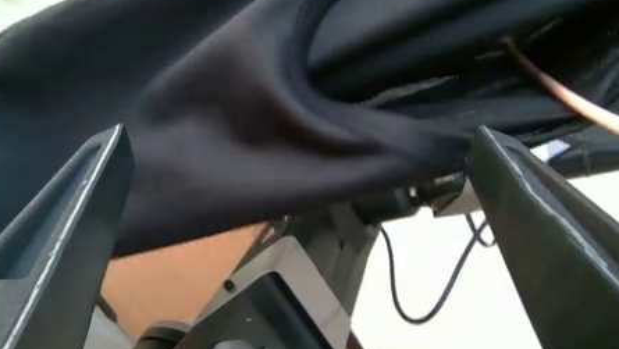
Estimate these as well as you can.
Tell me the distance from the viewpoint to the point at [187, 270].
Approx. 1405 mm.
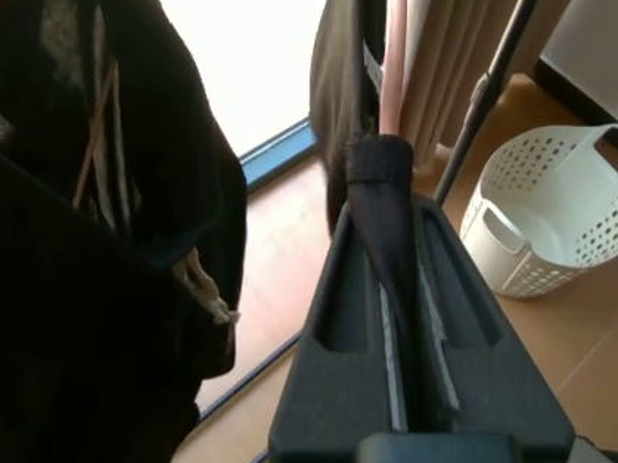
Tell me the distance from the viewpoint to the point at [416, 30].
Approx. 886 mm.
